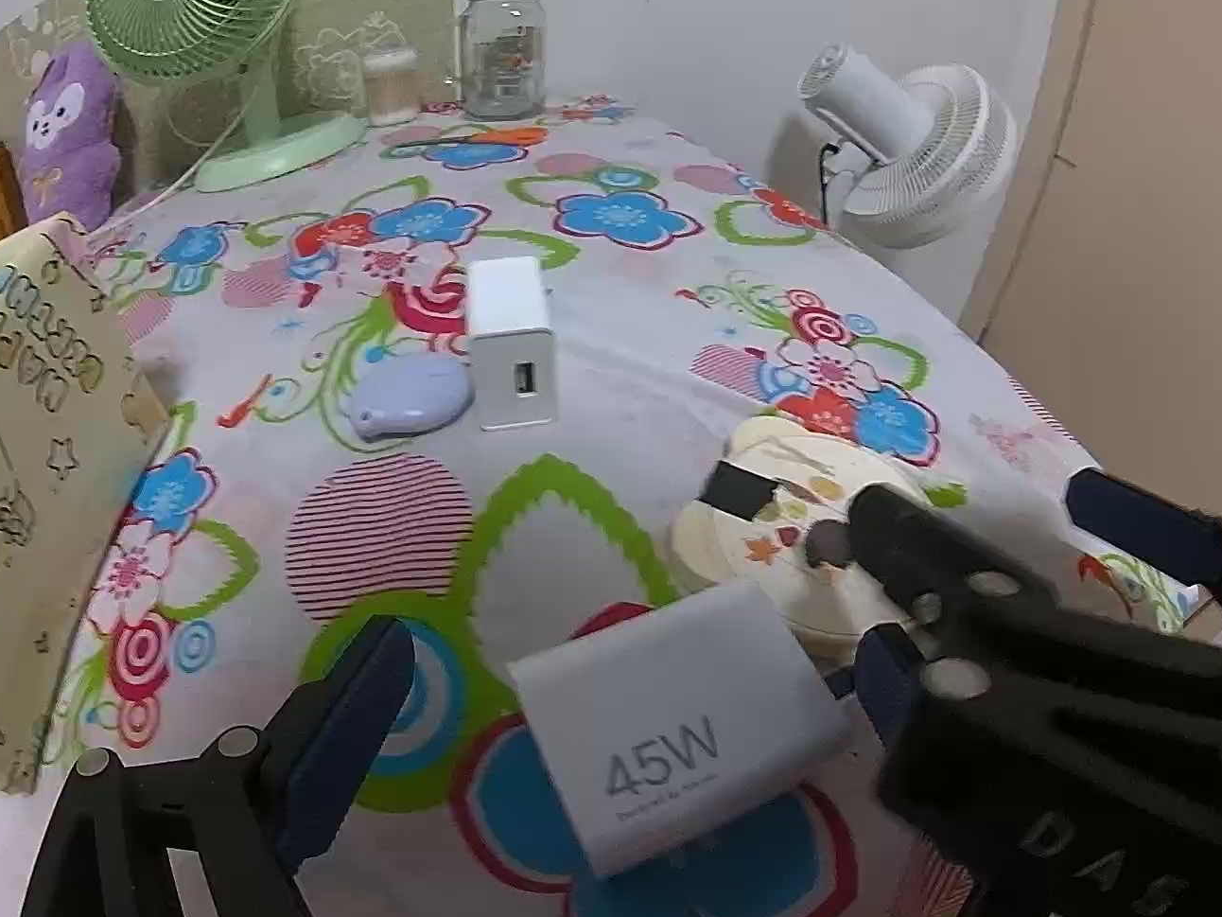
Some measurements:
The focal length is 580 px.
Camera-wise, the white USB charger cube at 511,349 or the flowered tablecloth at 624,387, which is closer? white USB charger cube
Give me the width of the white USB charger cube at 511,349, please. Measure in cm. 2.6
